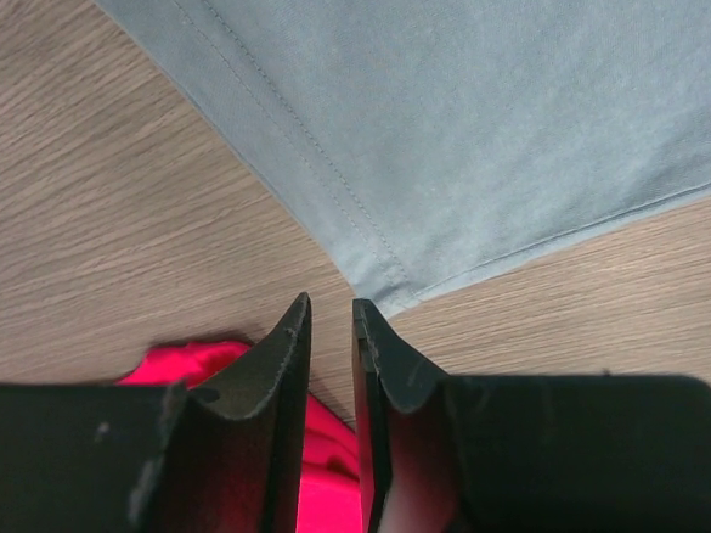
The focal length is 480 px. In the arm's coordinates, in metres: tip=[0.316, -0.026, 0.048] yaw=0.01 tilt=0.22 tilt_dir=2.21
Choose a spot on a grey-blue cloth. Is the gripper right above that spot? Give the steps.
Grey-blue cloth: pixel (458, 113)
Going straight down, the gripper lands at: (348, 231)
Gap right in the image ≈ 0.032 m
Gap up in the image ≈ 0.049 m
Image right, in the arm's axes = (cos(yaw), sin(yaw)) = (cos(0.01), sin(0.01)) = (1.000, 0.010)
Image up, in the arm's axes = (-sin(yaw), cos(yaw)) = (-0.010, 1.000)
Move = gap right · image right + gap up · image up = 0.032 · (1.000, 0.010) + 0.049 · (-0.010, 1.000) = (0.032, 0.049) m
New position = tip + move = (0.316, -0.026) + (0.032, 0.049) = (0.348, 0.023) m
Distance to move = √(0.032² + 0.049²) = 0.059 m
Lined up (within 0.02 m)? 0.059 ≥ 0.02, so no
